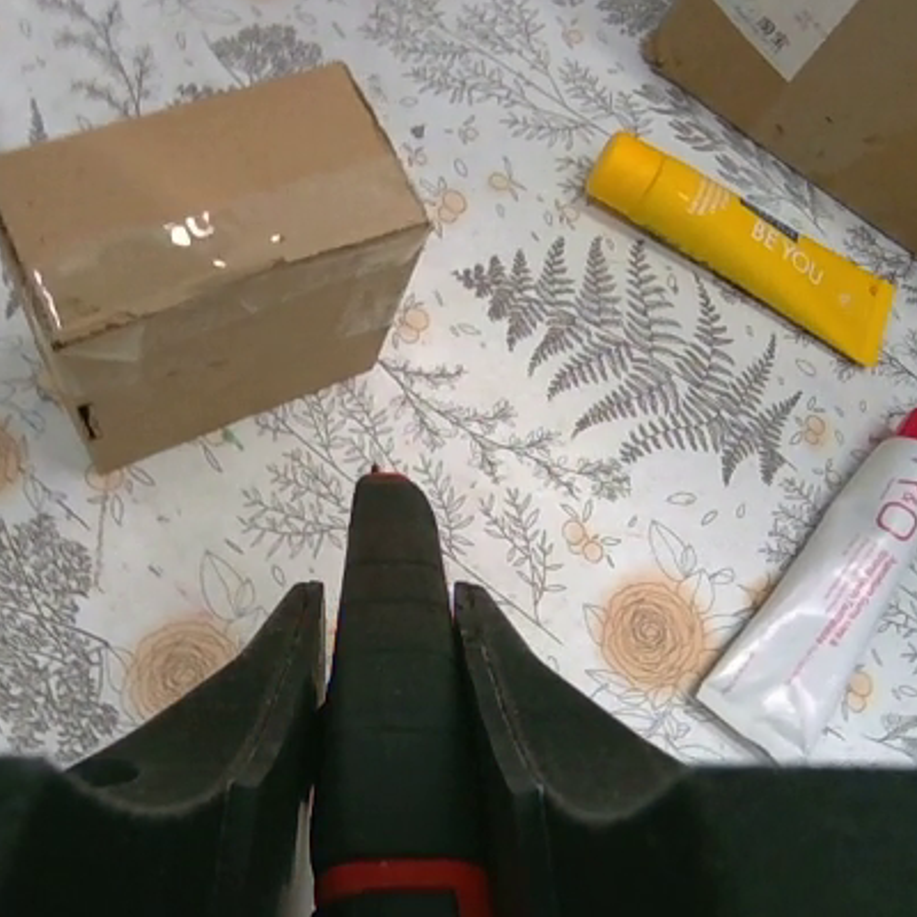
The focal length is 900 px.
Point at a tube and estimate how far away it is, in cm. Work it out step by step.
Location: (659, 193)
Opposite edges: (727, 278), (763, 215)
Apparent size = √((763 − 727)² + (278 − 215)²) = 73 px
True size ≈ 3.0 cm
Depth = focal length × true size / apparent size = 900 × 3.0 / 73 = 37.0 cm
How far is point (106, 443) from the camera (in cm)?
29.3
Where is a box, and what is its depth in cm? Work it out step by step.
Location: (209, 253)
Opposite edges: (30, 322), (404, 176)
Apparent size = √((404 − 30)² + (322 − 176)²) = 401 px
True size ≈ 11.0 cm
Depth = focal length × true size / apparent size = 900 × 11.0 / 401 = 24.7 cm
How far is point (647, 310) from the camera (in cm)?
38.5
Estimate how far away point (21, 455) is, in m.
0.315
